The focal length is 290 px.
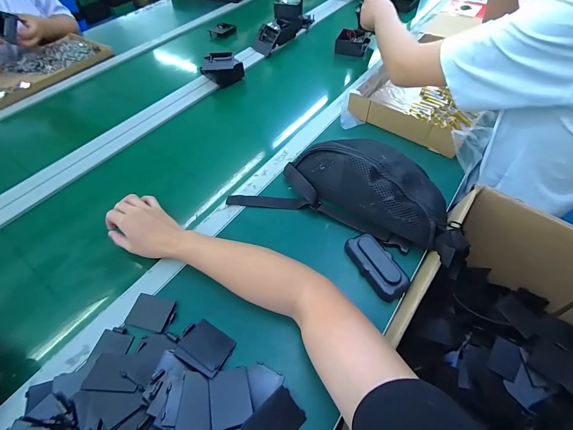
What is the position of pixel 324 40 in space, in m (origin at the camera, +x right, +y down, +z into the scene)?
(0.162, -0.739, 1.214)

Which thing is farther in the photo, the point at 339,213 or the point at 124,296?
the point at 339,213

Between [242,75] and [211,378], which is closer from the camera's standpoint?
[211,378]

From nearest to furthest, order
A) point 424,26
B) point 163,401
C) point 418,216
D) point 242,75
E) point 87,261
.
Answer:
point 163,401, point 418,216, point 87,261, point 242,75, point 424,26

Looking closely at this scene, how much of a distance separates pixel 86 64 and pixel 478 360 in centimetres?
129.7

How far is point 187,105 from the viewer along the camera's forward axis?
2.462 feet

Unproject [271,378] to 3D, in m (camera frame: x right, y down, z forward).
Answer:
(-0.019, 0.200, 0.351)

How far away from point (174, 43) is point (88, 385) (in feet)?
3.66

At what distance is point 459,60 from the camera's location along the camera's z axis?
0.50m

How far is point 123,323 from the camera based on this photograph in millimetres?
401

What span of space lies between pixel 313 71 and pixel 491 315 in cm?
117.3

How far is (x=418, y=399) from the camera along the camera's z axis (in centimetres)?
21.0

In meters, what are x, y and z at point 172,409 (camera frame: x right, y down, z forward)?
(-0.125, 0.213, 0.312)

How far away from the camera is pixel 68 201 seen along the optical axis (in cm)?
55.9

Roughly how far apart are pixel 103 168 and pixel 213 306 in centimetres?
42.9

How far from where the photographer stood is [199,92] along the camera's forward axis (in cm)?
77.2

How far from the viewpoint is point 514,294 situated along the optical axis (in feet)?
1.82

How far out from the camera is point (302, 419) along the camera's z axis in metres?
0.33

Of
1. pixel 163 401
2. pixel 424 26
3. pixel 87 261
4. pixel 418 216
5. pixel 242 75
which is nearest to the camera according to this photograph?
pixel 163 401

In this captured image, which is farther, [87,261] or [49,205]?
[49,205]

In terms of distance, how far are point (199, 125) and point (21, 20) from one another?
0.64m

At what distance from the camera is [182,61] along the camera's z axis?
42.34 inches

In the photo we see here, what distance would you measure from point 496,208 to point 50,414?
67.1 centimetres
